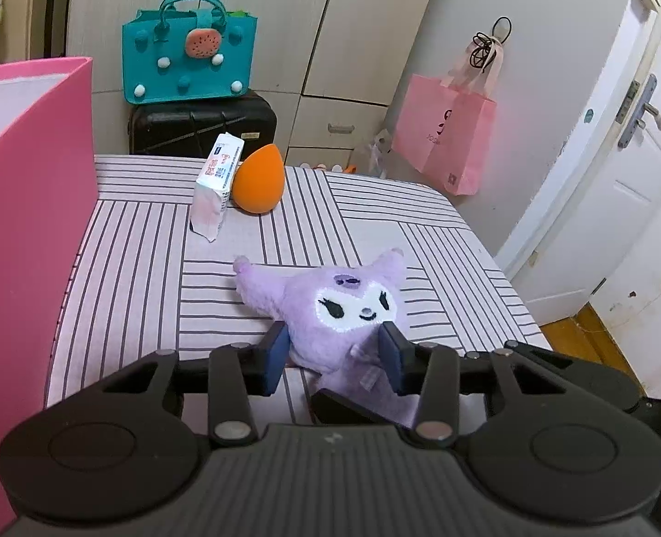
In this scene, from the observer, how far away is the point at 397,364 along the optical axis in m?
0.12

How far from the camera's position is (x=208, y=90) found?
0.67 m

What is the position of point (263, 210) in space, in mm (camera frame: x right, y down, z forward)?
(-51, -44, 253)

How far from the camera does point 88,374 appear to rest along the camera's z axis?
0.14 m

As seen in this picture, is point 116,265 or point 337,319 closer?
point 337,319

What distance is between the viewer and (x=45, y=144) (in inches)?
4.35

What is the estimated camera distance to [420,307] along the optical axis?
240 mm

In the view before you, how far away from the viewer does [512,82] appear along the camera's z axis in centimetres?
67.2

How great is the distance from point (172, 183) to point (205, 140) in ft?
1.72

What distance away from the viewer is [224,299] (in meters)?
0.20

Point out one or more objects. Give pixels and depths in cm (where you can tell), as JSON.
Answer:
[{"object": "orange sponge", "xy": [259, 179], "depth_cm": 23.9}, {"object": "pink box", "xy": [14, 242]}, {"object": "tissue pack", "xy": [215, 185], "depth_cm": 20.2}]

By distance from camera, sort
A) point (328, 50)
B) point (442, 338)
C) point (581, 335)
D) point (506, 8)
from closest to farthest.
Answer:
point (442, 338) < point (506, 8) < point (328, 50) < point (581, 335)

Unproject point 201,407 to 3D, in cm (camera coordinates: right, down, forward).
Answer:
(-6.1, 6.7, 14.7)

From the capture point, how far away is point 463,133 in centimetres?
76.0

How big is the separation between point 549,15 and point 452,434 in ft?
3.04

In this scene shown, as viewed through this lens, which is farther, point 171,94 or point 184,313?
point 171,94

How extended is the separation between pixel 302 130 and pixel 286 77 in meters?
0.20

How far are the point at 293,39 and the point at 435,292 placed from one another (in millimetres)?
884
